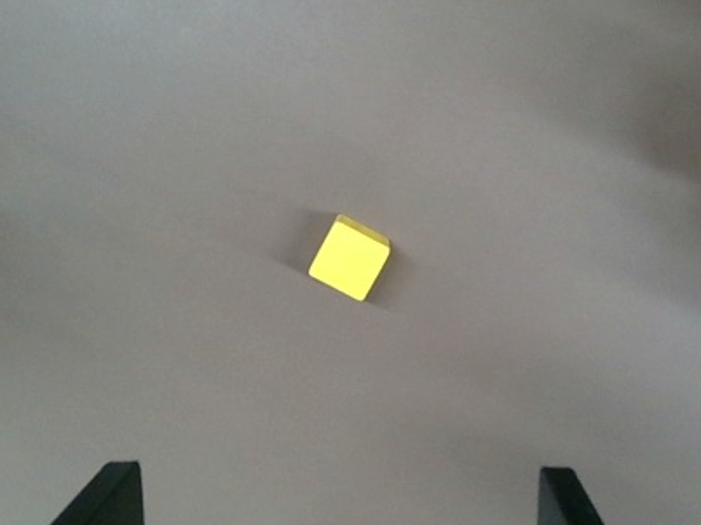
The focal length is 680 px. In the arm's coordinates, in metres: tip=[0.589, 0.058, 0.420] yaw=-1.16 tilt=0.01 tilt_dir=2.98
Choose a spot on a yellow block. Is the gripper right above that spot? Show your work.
Yellow block: pixel (354, 252)
Spot straight below the gripper: (375, 256)
Gap right in the picture ≈ -0.016 m
Gap up in the picture ≈ 0.004 m
Picture right, in the arm's axes = (cos(yaw), sin(yaw)) = (cos(-1.16), sin(-1.16)) = (0.399, -0.917)
Picture up, in the arm's axes = (-sin(yaw), cos(yaw)) = (0.917, 0.399)
Move = gap right · picture right + gap up · picture up = -0.016 · (0.399, -0.917) + 0.004 · (0.917, 0.399) = (-0.003, 0.016) m
Target = tip + move = (0.589, 0.058) + (-0.003, 0.016) = (0.586, 0.074) m
Length of the move = √((-0.003)² + 0.016²) = 0.016 m
Lined up (within 0.02 m)? 0.016 < 0.02, so yes
